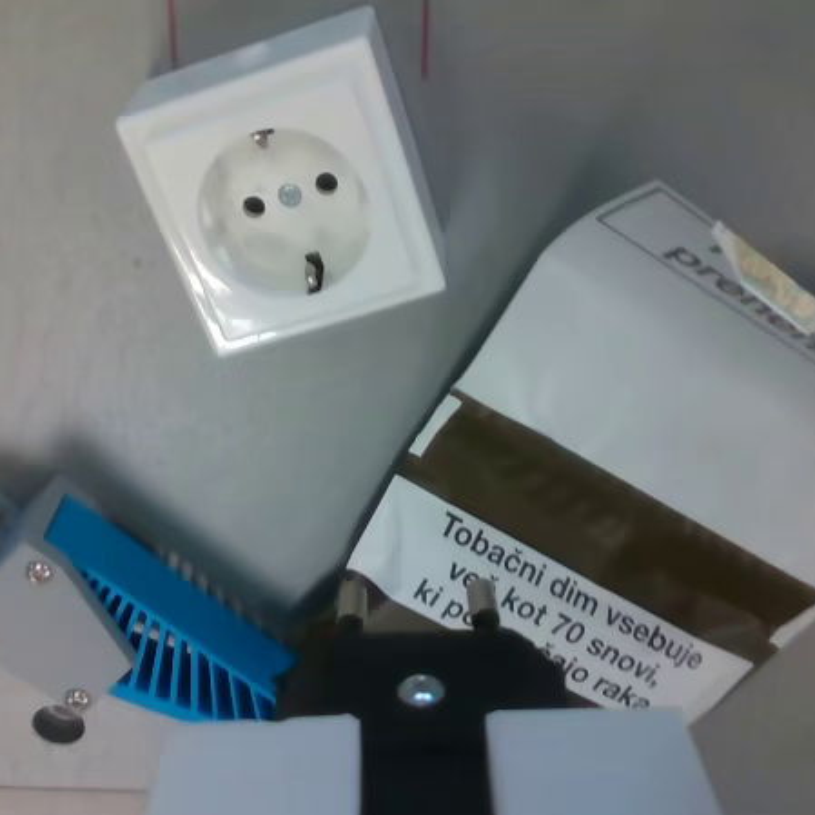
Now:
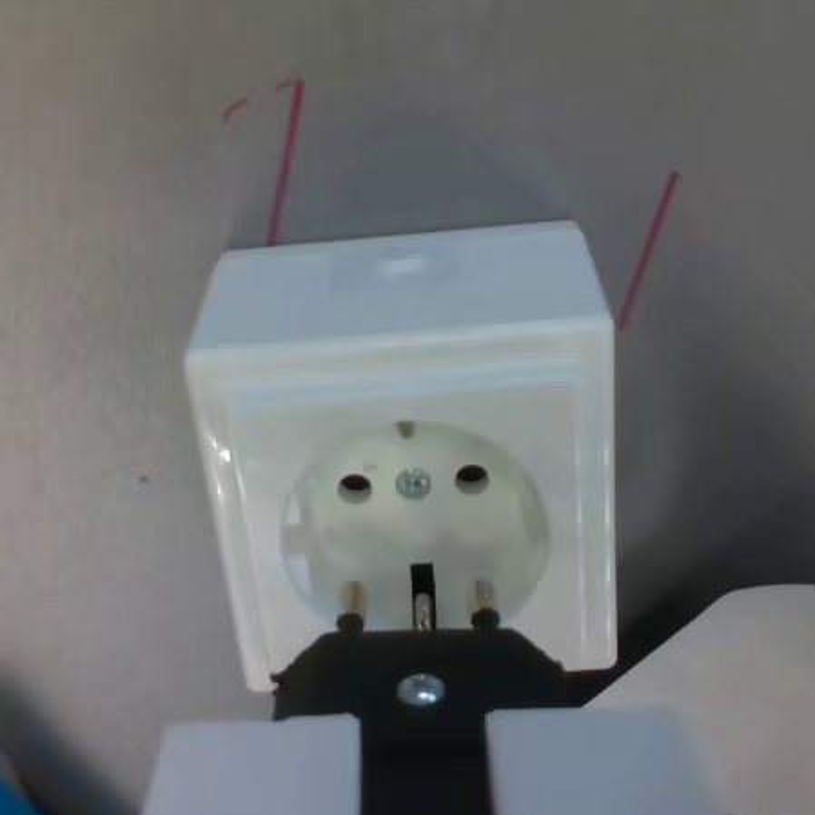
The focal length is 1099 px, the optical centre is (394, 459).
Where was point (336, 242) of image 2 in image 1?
[218, 55]
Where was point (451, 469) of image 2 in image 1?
[310, 178]
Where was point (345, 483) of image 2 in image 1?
[247, 205]
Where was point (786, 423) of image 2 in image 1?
[564, 122]
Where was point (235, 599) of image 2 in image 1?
[186, 286]
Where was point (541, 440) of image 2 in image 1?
[344, 128]
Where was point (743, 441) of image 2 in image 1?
[537, 143]
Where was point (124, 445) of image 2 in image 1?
[116, 239]
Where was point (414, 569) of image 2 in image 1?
[308, 257]
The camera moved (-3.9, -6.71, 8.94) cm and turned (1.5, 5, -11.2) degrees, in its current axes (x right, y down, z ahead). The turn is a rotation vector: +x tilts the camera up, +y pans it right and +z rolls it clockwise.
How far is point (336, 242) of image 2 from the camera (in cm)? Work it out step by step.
In image 1: (218, 55)
Lens distortion: small
Corrected for the turn = (218, 55) rotated by (-1.5, -5, 11.2) degrees = (201, 46)
Disparity in y = 46 - 242 = -196 px
Pixels from centre = 46 - 459 = -413 px
Depth = (focal length * move down - pixels from centre * move ahead) / disparity = (1099 * (-6.71) - (-413) * 8.94) / (-196) = (-7374.29 - (-3692.22)) / (-196) = -3682.07 / (-196) = 18.8 cm
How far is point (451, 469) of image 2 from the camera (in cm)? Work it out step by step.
In image 1: (310, 178)
Lens distortion: small
Corrected for the turn = (310, 178) rotated by (-1.5, -5, 11.2) degrees = (268, 186)
Disparity in y = 186 - 469 = -283 px
Pixels from centre = 186 - 459 = -273 px
Depth = (focal length * move down - pixels from centre * move ahead) / disparity = (1099 * (-6.71) - (-273) * 8.94) / (-283) = (-7374.29 - (-2440.62)) / (-283) = -4933.67 / (-283) = 17.4 cm
